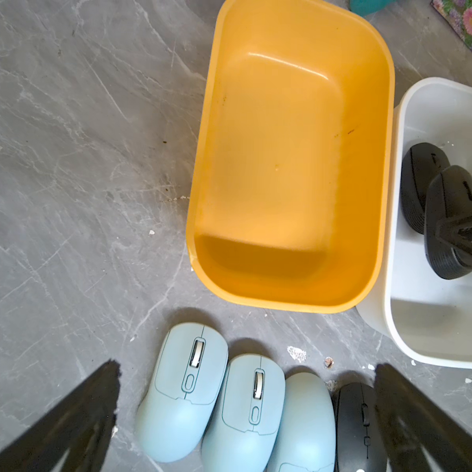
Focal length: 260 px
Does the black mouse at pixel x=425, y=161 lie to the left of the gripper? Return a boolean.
false
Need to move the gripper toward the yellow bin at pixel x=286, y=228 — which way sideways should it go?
right
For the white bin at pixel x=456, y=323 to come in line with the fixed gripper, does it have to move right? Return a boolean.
false
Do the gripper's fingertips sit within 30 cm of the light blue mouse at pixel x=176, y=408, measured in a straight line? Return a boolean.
true
